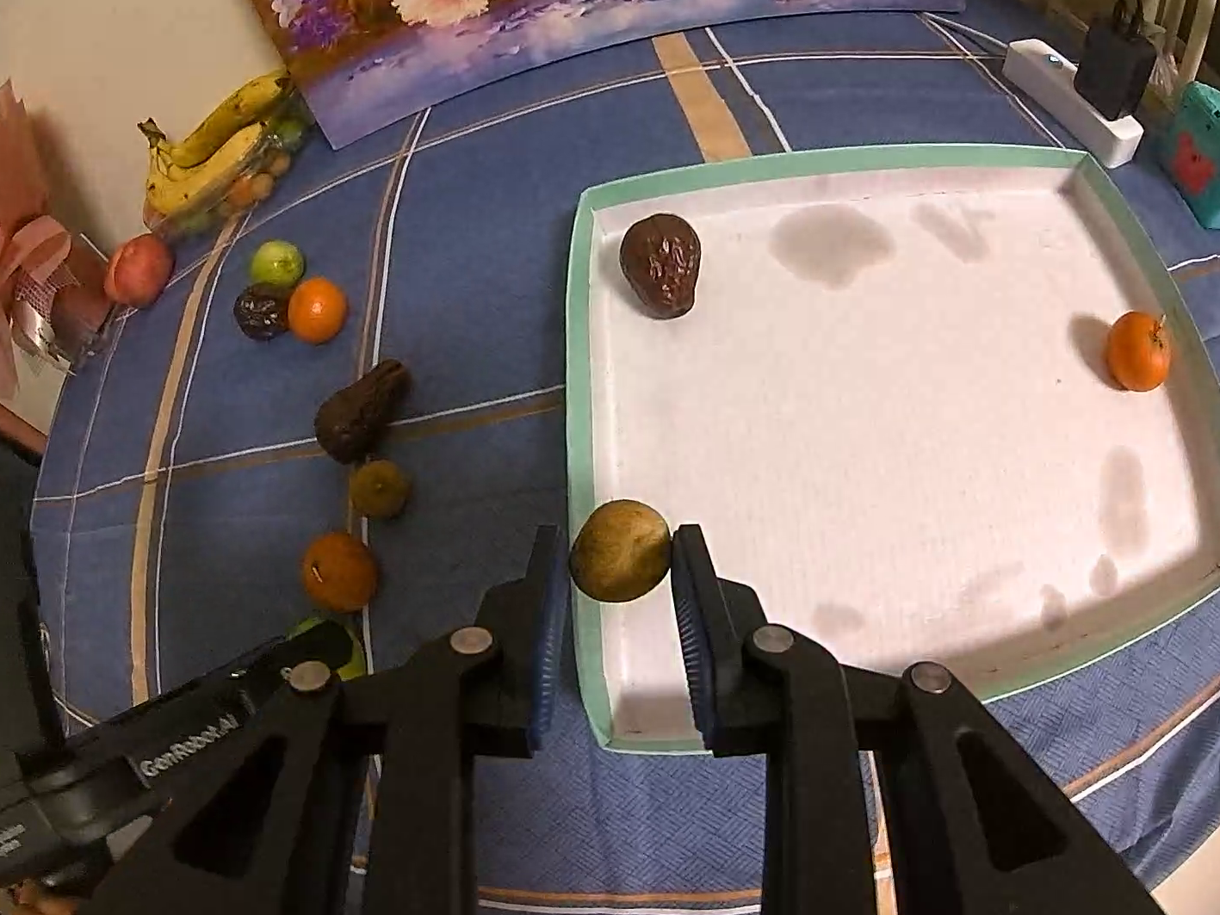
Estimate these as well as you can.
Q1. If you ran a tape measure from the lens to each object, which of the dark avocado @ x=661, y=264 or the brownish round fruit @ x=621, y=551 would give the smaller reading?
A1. The brownish round fruit

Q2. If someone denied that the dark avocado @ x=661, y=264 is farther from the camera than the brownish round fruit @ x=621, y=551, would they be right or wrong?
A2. Wrong

